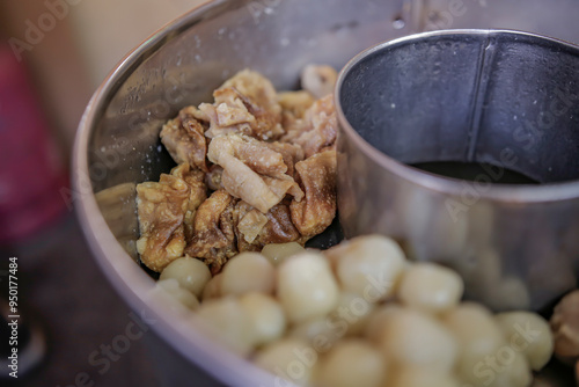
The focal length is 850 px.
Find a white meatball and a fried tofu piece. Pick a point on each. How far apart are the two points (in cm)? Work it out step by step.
White meatball: at (368, 265), depth ~ 29.4 cm
Fried tofu piece: at (253, 170), depth ~ 36.1 cm
Gap in the image plane ~ 5.5 cm
Depth gap = 36.1 - 29.4 = 6.7 cm
Distance = sqrt(gap in the image plane**2 + depth gap**2) = sqrt(5.5**2 + 6.7**2) = 8.7 cm
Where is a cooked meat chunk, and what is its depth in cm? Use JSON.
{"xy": [161, 220], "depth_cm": 35.8}
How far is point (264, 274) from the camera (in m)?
0.302
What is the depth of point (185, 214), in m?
0.369
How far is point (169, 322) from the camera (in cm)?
26.1
